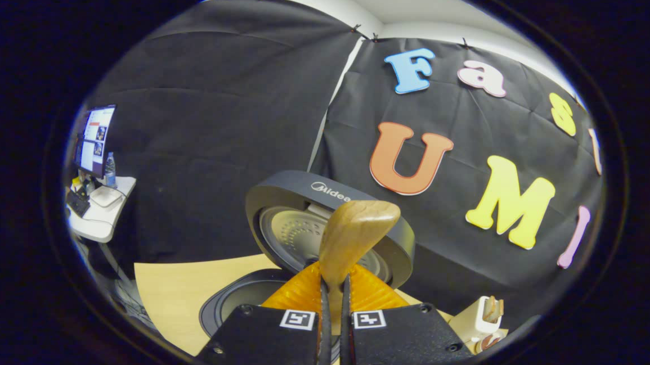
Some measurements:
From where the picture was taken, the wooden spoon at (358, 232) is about 8 cm away.
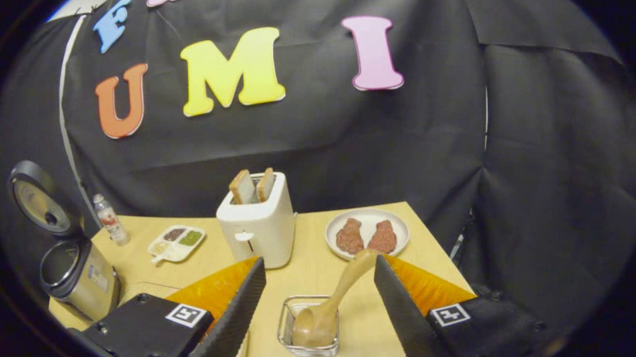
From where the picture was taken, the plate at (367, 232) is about 54 cm away.
